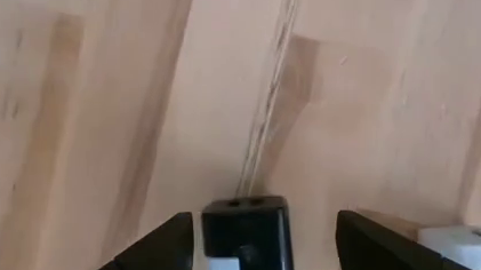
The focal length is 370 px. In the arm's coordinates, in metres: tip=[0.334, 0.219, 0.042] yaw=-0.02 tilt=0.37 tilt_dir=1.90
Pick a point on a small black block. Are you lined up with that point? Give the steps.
Small black block: at (248, 259)
Spot straight below the gripper: (277, 215)
Offset right in the image ≈ -0.010 m
Offset up in the image ≈ -0.016 m
Image right, in the arm's axes = (cos(yaw), sin(yaw)) = (cos(-0.02), sin(-0.02)) = (1.000, -0.020)
Image up, in the arm's axes = (-sin(yaw), cos(yaw)) = (0.020, 1.000)
Move = offset right × image right + offset up × image up = -0.010 × (1.000, -0.020) + (-0.016) × (0.020, 1.000) = (-0.010, -0.016) m
Target = tip + move = (0.334, 0.219) + (-0.010, -0.016) = (0.324, 0.203) m
Distance to move = √((-0.010)² + (-0.016)²) = 0.019 m
Lined up (within 0.02 m)? 0.019 < 0.02, so yes
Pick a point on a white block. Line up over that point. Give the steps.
White block: at (474, 254)
Spot straight below the gripper: (277, 215)
Offset right in the image ≈ 0.068 m
Offset up in the image ≈ -0.014 m
Image right, in the arm's axes = (cos(yaw), sin(yaw)) = (cos(-0.02), sin(-0.02)) = (1.000, -0.020)
Image up, in the arm's axes = (-sin(yaw), cos(yaw)) = (0.020, 1.000)
Move = offset right × image right + offset up × image up = 0.068 × (1.000, -0.020) + (-0.014) × (0.020, 1.000) = (0.068, -0.015) m
Target = tip + move = (0.334, 0.219) + (0.068, -0.015) = (0.402, 0.204) m
Distance to move = √(0.068² + (-0.015)²) = 0.070 m
Lined up to begin with (within 0.02 m)? 0.070 ≥ 0.02, so no
